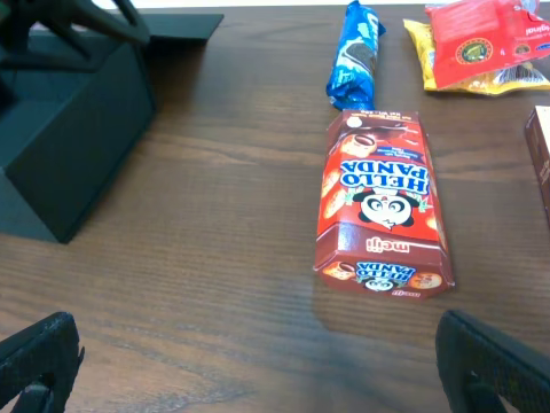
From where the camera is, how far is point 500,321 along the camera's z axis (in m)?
0.23

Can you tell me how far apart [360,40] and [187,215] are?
245 millimetres

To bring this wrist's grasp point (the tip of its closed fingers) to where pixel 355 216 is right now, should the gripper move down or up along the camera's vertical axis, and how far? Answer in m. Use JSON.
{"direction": "up", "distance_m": 0.029}

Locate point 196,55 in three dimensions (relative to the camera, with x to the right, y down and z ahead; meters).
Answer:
(-0.099, -0.191, 0.463)

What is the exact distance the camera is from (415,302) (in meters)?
0.23

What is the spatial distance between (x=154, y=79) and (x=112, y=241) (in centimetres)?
23.6

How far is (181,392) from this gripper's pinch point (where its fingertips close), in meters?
0.14

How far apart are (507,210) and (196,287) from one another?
9.03 inches

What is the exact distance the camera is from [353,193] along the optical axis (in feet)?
0.79

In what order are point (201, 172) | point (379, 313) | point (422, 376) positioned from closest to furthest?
point (422, 376)
point (379, 313)
point (201, 172)

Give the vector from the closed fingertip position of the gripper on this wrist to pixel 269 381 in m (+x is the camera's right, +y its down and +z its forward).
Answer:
(0.003, 0.063, 0.113)

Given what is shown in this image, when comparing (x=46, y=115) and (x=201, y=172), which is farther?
(x=46, y=115)

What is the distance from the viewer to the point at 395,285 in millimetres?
227

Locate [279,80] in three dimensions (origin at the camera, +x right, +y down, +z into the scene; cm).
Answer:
(0.4, -13.9, 41.3)

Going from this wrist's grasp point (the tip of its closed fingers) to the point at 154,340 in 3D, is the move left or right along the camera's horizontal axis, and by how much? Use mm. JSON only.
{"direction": "left", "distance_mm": 69}

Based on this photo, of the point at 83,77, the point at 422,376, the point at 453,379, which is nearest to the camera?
the point at 453,379

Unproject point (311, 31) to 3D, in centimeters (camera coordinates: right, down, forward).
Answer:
(4.7, -22.9, 48.9)

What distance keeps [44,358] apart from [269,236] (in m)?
0.20

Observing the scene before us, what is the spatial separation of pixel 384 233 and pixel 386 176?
1.78 inches

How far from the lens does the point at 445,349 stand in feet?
0.31

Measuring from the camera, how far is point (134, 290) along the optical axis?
0.25 m

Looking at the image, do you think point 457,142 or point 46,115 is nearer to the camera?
point 457,142

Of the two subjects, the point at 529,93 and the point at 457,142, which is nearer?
the point at 457,142

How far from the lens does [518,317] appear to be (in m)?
0.23

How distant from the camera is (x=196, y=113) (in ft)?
1.25

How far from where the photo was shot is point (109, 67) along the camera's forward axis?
29.2 centimetres

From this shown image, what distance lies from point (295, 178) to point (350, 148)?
0.198 feet
